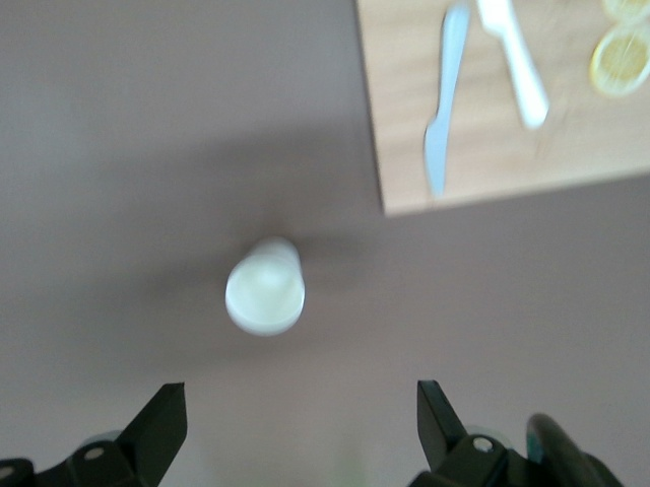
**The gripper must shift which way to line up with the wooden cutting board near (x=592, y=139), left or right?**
right

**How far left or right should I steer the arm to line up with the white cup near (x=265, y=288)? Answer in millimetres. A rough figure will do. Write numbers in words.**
fifty-six millimetres to the left

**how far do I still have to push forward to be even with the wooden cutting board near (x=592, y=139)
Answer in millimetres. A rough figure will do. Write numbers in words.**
two hundred fifty-three millimetres

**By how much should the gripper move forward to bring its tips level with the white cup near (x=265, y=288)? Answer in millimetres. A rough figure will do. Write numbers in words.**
two hundred eighty millimetres

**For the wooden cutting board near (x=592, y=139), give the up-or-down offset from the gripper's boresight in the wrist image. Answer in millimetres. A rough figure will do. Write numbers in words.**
one hundred forty millimetres up

